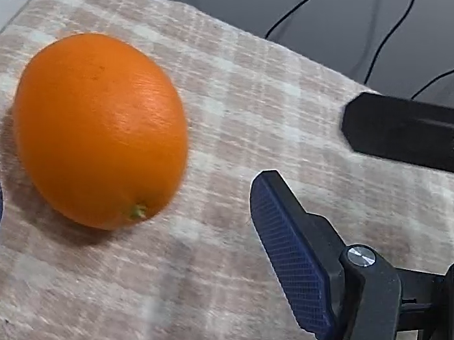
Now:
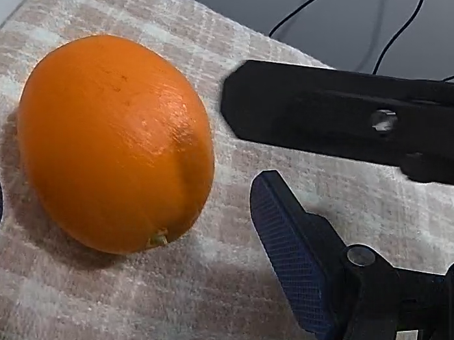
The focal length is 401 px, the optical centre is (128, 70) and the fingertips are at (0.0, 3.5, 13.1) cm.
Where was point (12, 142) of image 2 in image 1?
[10, 132]
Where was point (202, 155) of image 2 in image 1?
[175, 139]
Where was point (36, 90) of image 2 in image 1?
[28, 83]
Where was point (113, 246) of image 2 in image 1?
[96, 221]
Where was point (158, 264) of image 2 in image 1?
[142, 243]
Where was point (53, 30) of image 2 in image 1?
[49, 32]
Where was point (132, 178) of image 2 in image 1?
[112, 159]
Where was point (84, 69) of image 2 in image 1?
[70, 63]
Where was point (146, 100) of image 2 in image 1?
[122, 87]
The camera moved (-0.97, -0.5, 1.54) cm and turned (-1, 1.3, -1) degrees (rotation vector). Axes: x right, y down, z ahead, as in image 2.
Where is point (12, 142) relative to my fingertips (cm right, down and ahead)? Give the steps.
In image 1: (10, 132)
Lens distortion: small
With the camera's turn undone = (10, 132) rotated by (1, -1.3, 1) degrees = (-1, 123)
Disparity in y = 123 − 142 = -19 px
Pixels from centre = 123 − 70 = 53 px
Depth = (focal length × move down − pixels from centre × move ahead) ÷ disparity = (401 × (-0.5) − 53 × 1.54) ÷ (-19) = (-200.5 − 81.62) ÷ (-19) = -282.12 ÷ (-19) = 14.8 cm
Right of the camera ≈ -4.5 cm
Down from the camera ≈ 2.8 cm
Offset = (right, down, depth) − fingertips = (-4.5, 2.8, 14.8) − (0.0, 3.5, 13.1) = (-4.5, -0.7, 1.7) cm
Would closing now pinch that exact spot? no
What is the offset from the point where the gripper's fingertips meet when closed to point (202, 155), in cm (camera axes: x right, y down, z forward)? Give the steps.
In image 1: (175, 139)
Lens distortion: small
With the camera's turn undone = (175, 139) rotated by (1, -1.3, 1) degrees = (165, 132)
Disparity in x = 165 − 202 = -37 px
Pixels from centre = 165 − 128 = 37 px
Depth = (focal length × move right − pixels from centre × move ahead) ÷ disparity = (401 × (-0.97) − 37 × 1.54) ÷ (-37) = (-388.97 − 56.98) ÷ (-37) = -445.95 ÷ (-37) = 12.1 cm
Right of the camera = (x − centre x) × depth ÷ focal length = (202 − 128) × 12.1 ÷ 401 = 2.2 cm
Down from the camera = (y − centre y) × depth ÷ focal length = (155 − 70) × 12.1 ÷ 401 = 2.6 cm
Offset = (right, down, depth) − fingertips = (2.2, 2.6, 12.1) − (0.0, 3.5, 13.1) = (2.2, -0.9, -1.0) cm
Would closing now pinch that exact spot? maybe
